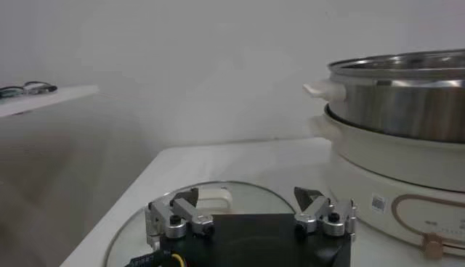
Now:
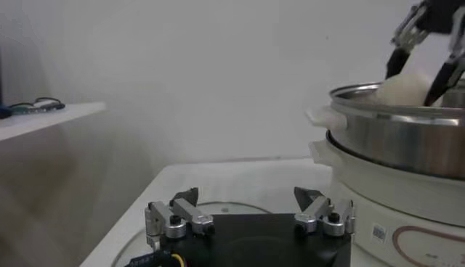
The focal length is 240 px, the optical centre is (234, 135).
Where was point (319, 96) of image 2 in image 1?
[317, 71]
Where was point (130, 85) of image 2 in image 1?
[123, 67]
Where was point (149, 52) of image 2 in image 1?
[141, 32]
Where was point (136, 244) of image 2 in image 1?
[134, 224]
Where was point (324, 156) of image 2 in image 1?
[323, 130]
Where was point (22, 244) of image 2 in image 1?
[23, 231]
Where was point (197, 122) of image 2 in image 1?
[193, 104]
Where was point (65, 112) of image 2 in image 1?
[57, 94]
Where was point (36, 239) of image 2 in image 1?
[37, 225]
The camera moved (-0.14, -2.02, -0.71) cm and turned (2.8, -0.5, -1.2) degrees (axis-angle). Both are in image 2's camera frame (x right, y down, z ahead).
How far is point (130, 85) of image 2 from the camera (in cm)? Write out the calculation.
In image 1: (123, 67)
Lens distortion: small
Corrected for the turn = (123, 67) rotated by (-2.8, 0.5, 1.2) degrees = (128, 78)
Shift in y = 78 - 85 = -7 px, too small to triangulate
Depth: about 67.1 cm
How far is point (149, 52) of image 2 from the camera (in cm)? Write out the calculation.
In image 1: (141, 32)
Lens distortion: small
Corrected for the turn = (141, 32) rotated by (-2.8, 0.5, 1.2) degrees = (147, 44)
Shift in y = 44 - 52 = -8 px, too small to triangulate
Depth: about 64.2 cm
